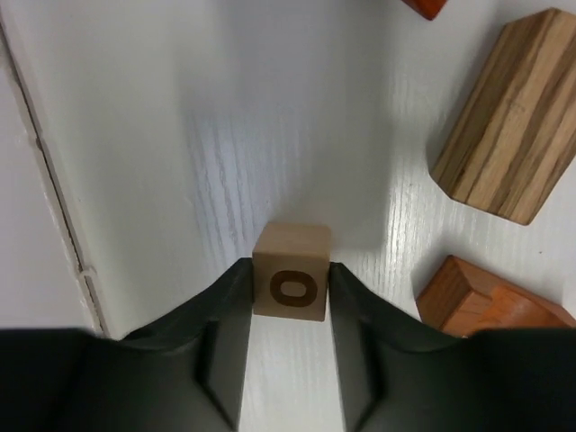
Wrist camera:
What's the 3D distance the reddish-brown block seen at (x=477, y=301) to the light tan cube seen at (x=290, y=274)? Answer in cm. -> 7.1 cm
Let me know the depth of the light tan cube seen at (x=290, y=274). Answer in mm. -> 137 mm
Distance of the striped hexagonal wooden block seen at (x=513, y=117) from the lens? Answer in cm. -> 10.7 cm
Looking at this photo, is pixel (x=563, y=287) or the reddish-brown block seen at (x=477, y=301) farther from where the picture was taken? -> pixel (x=563, y=287)
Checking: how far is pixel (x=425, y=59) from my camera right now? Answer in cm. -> 13.0 cm
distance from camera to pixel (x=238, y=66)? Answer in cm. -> 13.9 cm
